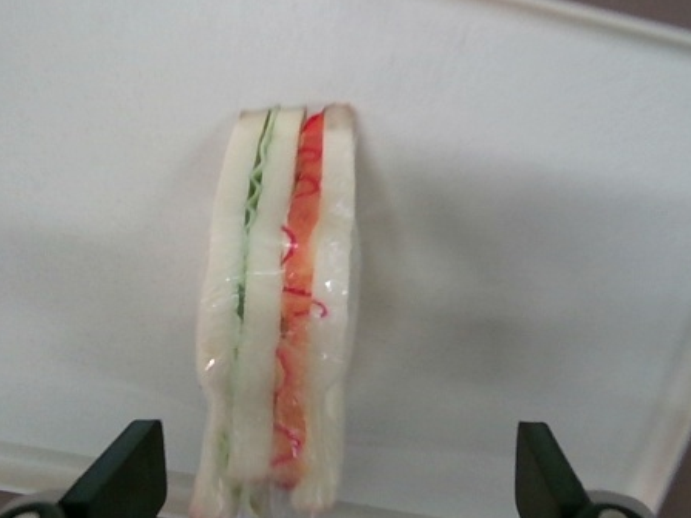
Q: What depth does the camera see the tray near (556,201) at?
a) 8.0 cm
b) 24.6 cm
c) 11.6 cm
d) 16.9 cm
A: b
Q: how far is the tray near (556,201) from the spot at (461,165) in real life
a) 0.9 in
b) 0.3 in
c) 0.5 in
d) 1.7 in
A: d
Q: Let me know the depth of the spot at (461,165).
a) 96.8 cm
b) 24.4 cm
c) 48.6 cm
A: b
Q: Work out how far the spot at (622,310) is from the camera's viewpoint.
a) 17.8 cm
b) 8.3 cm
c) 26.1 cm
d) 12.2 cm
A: c
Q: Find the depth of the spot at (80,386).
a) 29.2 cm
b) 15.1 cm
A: a
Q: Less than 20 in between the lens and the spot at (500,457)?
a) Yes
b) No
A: a
